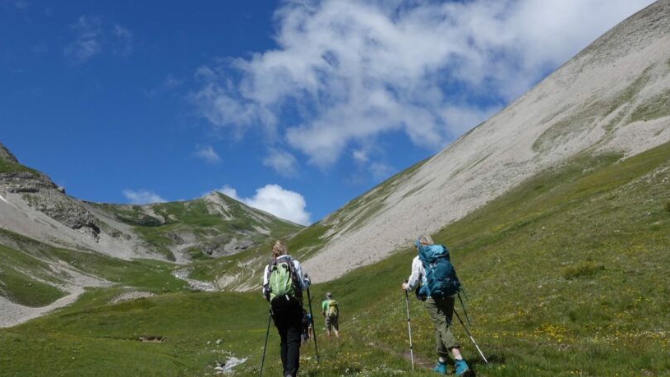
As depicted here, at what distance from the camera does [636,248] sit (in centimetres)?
2838

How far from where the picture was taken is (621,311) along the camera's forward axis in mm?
21122

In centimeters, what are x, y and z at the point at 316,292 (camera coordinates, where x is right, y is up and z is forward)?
(-271, -1494, 6786)

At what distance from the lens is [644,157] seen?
63.6m

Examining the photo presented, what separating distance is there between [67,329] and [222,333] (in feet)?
84.2

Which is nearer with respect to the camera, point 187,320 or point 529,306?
point 529,306

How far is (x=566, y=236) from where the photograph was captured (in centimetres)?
3528

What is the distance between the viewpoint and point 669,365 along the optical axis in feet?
43.8

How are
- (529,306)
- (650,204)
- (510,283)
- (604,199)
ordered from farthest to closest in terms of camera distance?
(604,199) > (650,204) > (510,283) > (529,306)

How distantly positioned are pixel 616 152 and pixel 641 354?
70.4 meters

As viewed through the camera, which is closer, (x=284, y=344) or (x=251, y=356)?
(x=284, y=344)

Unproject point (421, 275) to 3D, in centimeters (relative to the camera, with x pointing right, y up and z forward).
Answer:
(263, -269, 1485)

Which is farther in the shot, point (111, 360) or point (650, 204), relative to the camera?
point (650, 204)

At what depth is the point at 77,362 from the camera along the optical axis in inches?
1072

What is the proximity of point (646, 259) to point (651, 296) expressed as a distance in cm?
533

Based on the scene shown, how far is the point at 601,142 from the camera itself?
270ft

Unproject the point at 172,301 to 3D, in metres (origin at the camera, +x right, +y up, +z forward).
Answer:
(-24.37, -16.82, 69.41)

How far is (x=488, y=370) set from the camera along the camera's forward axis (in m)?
13.9

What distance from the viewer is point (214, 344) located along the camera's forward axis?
46.2 m

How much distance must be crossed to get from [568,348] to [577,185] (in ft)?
164

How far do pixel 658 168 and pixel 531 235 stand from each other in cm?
1338

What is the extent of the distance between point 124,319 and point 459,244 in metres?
45.2

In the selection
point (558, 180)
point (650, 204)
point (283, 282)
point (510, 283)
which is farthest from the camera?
point (558, 180)
